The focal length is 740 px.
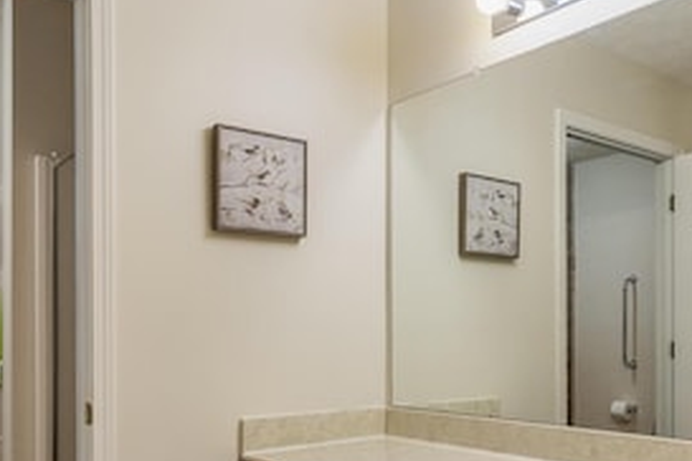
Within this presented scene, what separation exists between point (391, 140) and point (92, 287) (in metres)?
1.14

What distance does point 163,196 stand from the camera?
7.13 feet

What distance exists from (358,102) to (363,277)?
593mm

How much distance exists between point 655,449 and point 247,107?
153 cm

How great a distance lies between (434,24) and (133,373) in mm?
1462

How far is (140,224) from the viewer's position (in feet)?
6.97

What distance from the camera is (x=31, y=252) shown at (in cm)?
291

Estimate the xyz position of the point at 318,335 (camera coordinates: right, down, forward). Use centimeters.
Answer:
(-9, 35, 241)

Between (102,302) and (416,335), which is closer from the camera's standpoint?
(102,302)

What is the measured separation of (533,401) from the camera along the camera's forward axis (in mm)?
2108

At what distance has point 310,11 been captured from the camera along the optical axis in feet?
8.34

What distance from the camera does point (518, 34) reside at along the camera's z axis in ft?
7.38

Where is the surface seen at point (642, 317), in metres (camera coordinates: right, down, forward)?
(0.79, 0.23, 1.89)

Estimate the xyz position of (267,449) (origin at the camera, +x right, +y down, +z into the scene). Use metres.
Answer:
(-0.24, 0.68, 2.23)

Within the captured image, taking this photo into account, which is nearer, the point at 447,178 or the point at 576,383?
the point at 576,383

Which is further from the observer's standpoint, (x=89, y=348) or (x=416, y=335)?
(x=416, y=335)

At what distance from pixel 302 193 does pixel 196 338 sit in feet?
1.87

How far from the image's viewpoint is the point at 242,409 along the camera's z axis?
2.23 m

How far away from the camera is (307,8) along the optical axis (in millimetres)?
2538

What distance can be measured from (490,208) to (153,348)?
111cm

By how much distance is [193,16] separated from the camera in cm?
231
